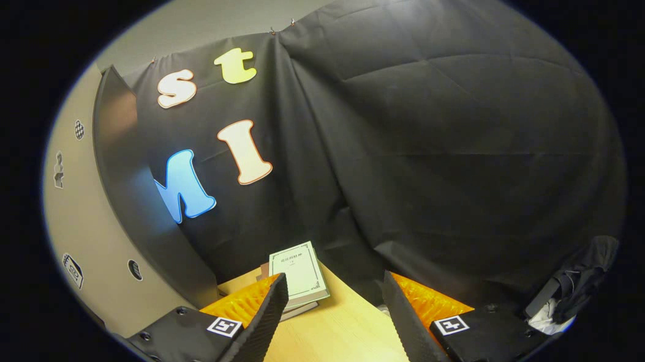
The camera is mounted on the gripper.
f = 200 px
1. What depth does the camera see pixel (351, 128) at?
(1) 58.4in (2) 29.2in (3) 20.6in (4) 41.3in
(2)
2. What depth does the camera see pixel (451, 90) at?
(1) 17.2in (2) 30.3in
(1)
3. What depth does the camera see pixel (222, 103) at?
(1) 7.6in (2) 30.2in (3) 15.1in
(2)
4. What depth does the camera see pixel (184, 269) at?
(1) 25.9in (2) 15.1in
(2)
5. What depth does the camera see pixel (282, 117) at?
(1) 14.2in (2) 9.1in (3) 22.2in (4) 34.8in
(4)
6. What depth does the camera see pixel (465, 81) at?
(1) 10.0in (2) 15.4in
(2)
